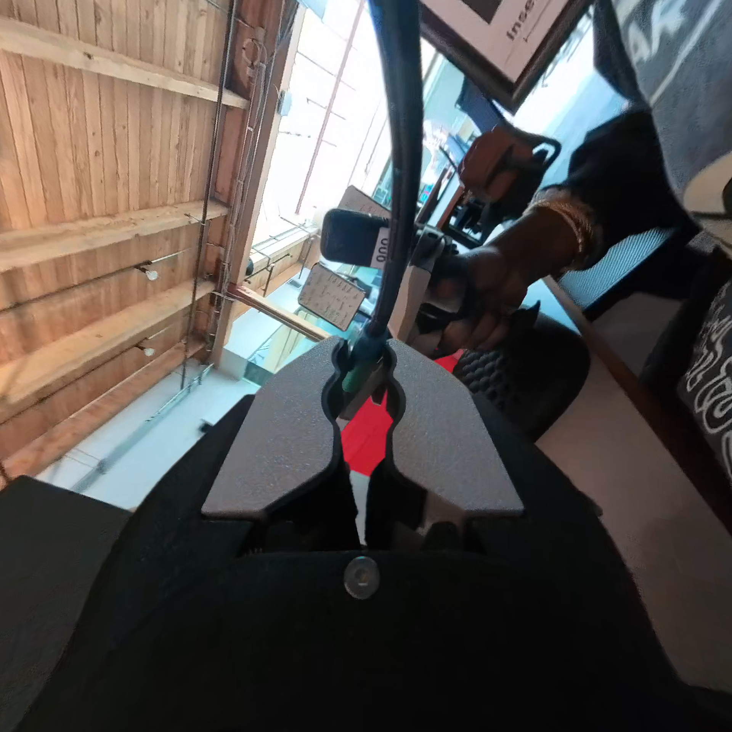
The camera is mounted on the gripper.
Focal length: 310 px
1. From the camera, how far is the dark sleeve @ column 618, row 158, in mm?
227 millimeters
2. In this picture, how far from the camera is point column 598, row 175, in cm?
23.6 centimeters
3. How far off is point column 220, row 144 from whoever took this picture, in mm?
3862 millimeters
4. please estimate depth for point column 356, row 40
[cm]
412.4 centimeters
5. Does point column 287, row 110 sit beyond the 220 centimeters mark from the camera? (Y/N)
Y
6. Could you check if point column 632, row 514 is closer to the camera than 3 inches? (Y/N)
N
